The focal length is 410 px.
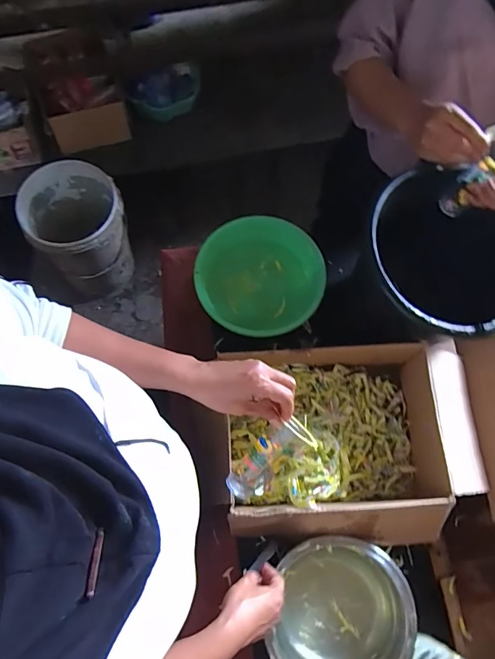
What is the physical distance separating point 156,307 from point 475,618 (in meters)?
1.305

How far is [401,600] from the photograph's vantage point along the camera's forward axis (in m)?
0.594

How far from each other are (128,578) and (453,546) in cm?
67.3

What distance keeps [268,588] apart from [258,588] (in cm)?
1.4

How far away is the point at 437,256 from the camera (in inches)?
27.45

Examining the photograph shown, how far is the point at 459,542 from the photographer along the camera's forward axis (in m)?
0.703

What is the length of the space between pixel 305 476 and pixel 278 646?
26.1 centimetres

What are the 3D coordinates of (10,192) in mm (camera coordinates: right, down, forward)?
(-784, -430, 1363)

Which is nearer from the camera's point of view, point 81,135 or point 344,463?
point 344,463

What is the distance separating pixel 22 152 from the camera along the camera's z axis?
1291 millimetres

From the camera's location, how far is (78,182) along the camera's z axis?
4.481 feet

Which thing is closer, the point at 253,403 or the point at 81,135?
the point at 253,403

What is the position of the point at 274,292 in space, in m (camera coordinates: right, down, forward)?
(0.044, -0.059, 0.813)

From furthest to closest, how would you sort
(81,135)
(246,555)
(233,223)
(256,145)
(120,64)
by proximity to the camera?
(256,145)
(81,135)
(120,64)
(233,223)
(246,555)

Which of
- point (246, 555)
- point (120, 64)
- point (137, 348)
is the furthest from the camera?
point (120, 64)

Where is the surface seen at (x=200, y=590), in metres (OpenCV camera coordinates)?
(-0.082, 0.441, 0.633)

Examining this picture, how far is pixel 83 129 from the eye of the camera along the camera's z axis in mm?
1329

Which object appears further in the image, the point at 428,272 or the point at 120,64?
the point at 120,64

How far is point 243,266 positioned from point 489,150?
0.414m

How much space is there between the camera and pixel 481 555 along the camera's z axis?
27.18 inches

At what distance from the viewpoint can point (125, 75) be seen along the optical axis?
1.255 m

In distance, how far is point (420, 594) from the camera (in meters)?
0.670

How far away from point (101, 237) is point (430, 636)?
1.204 metres
